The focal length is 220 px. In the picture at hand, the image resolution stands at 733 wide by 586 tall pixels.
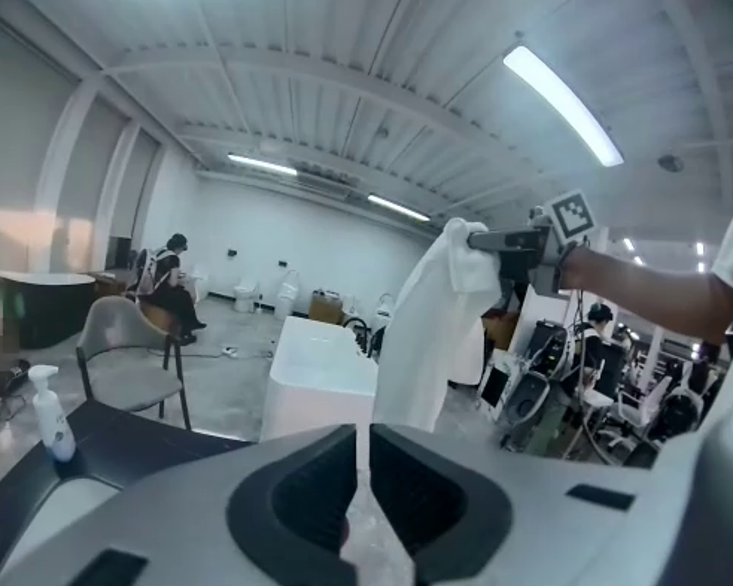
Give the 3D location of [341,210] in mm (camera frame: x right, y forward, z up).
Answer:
(-618, 5701, 2083)

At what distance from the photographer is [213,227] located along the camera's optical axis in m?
5.116

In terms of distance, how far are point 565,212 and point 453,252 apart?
7.33 inches

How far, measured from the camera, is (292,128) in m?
3.606

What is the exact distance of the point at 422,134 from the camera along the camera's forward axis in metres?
3.053

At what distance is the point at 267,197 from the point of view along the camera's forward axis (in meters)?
5.334

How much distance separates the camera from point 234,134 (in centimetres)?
374.5

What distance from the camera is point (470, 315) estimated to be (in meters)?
0.344

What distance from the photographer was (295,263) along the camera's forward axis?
5.560 m

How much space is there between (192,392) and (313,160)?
4.279m

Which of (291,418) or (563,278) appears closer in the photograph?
(563,278)

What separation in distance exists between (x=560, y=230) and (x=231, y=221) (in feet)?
20.799

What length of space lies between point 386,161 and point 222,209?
4.063 meters

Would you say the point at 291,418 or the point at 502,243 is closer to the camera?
the point at 502,243

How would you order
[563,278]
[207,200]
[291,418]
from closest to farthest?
1. [563,278]
2. [291,418]
3. [207,200]

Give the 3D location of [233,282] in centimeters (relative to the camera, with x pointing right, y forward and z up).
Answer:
(-331.7, 530.2, 31.7)

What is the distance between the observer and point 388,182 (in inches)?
176.96

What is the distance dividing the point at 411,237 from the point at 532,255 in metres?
6.071

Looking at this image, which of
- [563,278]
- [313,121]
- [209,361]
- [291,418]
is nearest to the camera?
[563,278]

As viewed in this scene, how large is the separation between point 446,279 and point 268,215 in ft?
19.470

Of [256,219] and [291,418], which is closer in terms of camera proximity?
[291,418]

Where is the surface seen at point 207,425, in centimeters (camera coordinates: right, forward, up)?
(-127.4, 142.4, -101.3)

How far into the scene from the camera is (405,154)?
12.012 feet
